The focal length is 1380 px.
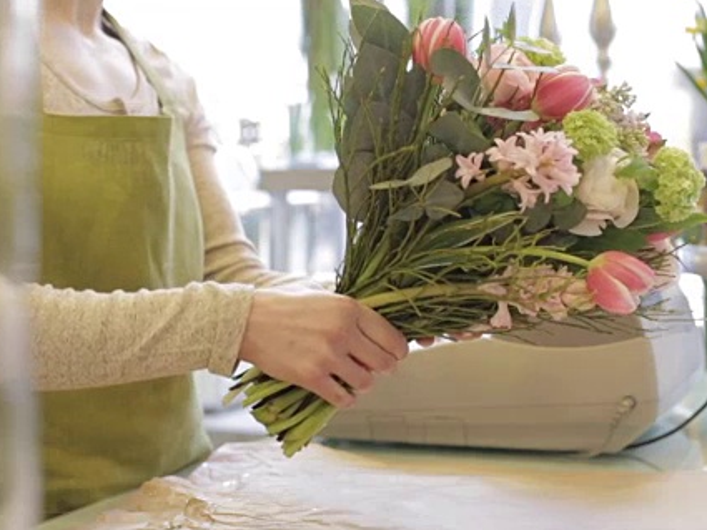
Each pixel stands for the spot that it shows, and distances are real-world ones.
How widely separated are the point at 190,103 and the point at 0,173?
1.08m

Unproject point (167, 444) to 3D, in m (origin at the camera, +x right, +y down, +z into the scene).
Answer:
(-0.16, 0.16, 1.22)

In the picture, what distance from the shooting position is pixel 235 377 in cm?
105

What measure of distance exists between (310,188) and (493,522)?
4.05ft

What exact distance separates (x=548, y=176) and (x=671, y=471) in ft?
1.52

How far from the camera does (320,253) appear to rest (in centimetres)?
242

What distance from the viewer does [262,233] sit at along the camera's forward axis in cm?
239

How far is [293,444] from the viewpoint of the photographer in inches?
40.3

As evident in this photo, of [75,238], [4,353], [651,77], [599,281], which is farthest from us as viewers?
[651,77]

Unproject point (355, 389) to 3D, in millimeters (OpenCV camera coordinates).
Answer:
(1, 92, 1016)

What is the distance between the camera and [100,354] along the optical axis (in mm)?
1049

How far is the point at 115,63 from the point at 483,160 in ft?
1.61

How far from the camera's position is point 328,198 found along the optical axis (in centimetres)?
234

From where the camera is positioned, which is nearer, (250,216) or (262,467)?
(262,467)

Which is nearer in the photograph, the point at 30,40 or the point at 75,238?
the point at 30,40

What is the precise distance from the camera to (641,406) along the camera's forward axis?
1299mm

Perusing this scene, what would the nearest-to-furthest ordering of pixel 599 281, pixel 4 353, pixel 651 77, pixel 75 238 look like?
pixel 4 353 < pixel 599 281 < pixel 75 238 < pixel 651 77

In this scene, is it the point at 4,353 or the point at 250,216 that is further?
the point at 250,216

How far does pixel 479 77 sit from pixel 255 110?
1.41 m

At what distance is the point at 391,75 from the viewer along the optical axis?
3.10 feet

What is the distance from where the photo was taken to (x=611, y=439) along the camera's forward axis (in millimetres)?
1316

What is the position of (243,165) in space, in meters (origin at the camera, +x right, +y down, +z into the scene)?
(-0.18, -0.16, 2.25)

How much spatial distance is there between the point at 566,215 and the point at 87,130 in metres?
0.44
